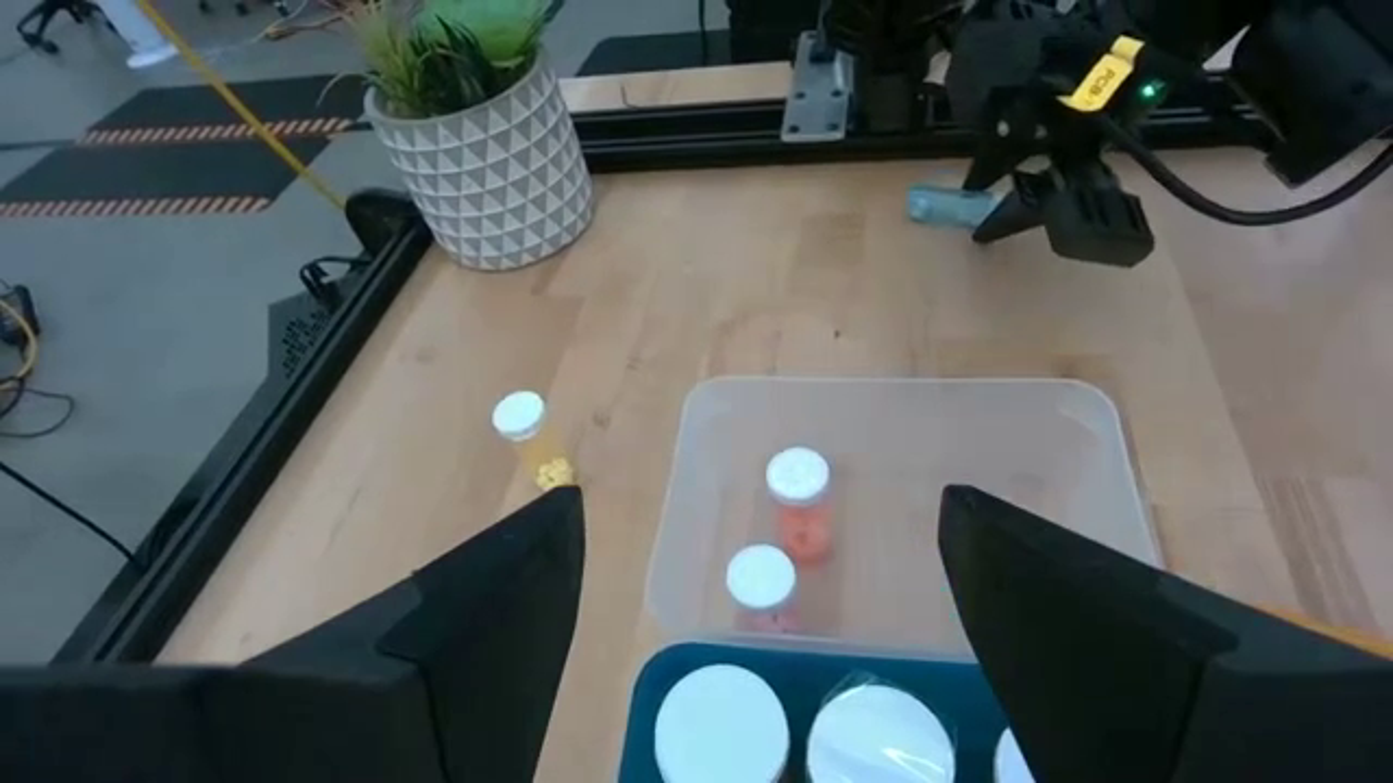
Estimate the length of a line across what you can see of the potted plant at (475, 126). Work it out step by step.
True size ~ 12.5 cm
Opposite edges: (383, 144), (567, 110)
Size in pixels = sqrt((567 - 383)**2 + (144 - 110)**2) = 187 px
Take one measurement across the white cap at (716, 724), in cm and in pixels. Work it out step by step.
True size ~ 4.4 cm
Opposite edges: (656, 724), (786, 724)
Size in pixels = 786 - 656 = 130 px
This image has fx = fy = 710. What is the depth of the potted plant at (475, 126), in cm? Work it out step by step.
Distance = focal length * true size / size in pixels = 710 * 12.5 / 187 = 47.5 cm
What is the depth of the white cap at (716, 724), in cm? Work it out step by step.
Distance = focal length * true size / size in pixels = 710 * 4.4 / 130 = 24.0 cm
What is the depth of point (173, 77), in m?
3.421
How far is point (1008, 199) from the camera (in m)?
0.413
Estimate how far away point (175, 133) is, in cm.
296.6
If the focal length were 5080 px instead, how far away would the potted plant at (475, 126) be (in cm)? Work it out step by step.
Distance = focal length * true size / size in pixels = 5080 * 12.5 / 187 = 339.6 cm
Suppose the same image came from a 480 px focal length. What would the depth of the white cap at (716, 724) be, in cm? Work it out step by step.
Distance = focal length * true size / size in pixels = 480 * 4.4 / 130 = 16.2 cm
